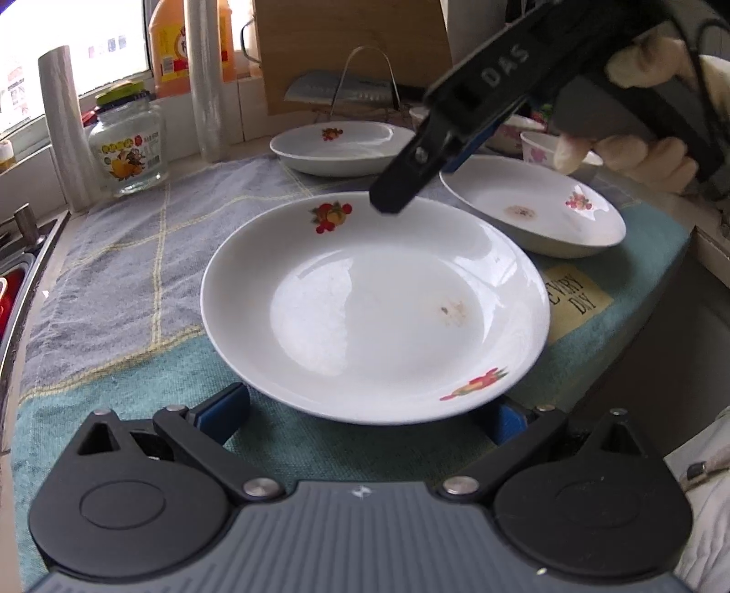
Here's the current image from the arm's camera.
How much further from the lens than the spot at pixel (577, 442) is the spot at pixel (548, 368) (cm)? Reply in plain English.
Close to 8.5 cm.
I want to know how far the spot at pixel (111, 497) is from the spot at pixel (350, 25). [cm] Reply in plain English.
~60.3 cm
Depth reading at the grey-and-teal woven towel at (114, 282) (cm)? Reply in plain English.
It's about 21.1 cm away.
